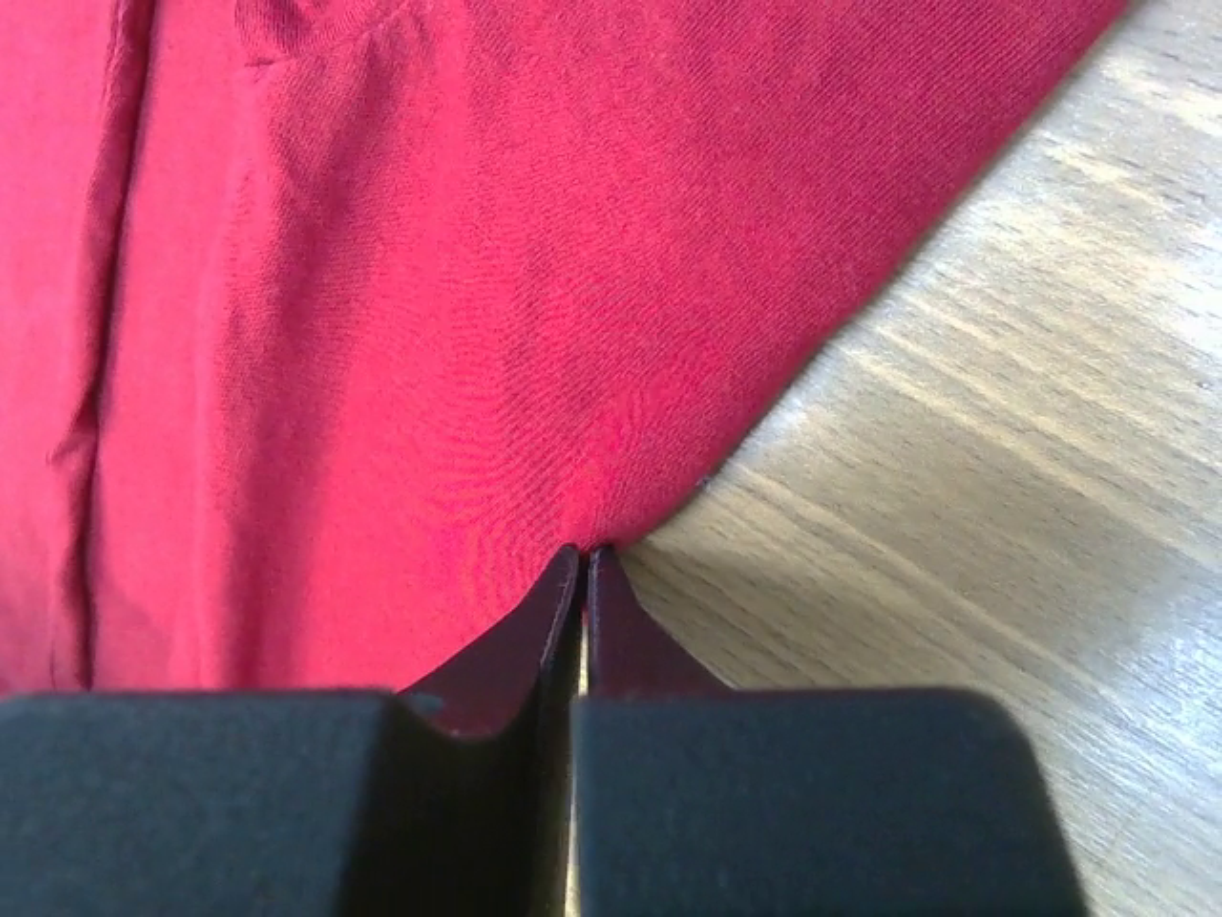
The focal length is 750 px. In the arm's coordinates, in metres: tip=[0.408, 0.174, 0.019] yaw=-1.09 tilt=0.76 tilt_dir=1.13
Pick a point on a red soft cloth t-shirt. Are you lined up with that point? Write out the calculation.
Red soft cloth t-shirt: pixel (396, 297)
Where the gripper would land, going straight down: (592, 557)
Gap right in the image ≈ -0.046 m
Gap up in the image ≈ 0.050 m
Image right, in the arm's axes = (cos(yaw), sin(yaw)) = (cos(-1.09), sin(-1.09)) = (0.462, -0.887)
Image up, in the arm's axes = (-sin(yaw), cos(yaw)) = (0.887, 0.462)
Move = gap right × image right + gap up × image up = -0.046 × (0.462, -0.887) + 0.050 × (0.887, 0.462) = (0.023, 0.064) m
Target = tip + move = (0.408, 0.174) + (0.023, 0.064) = (0.431, 0.238) m
Distance to move = √(0.023² + 0.064²) = 0.068 m
Lined up (within 0.02 m)? 0.068 ≥ 0.02, so no
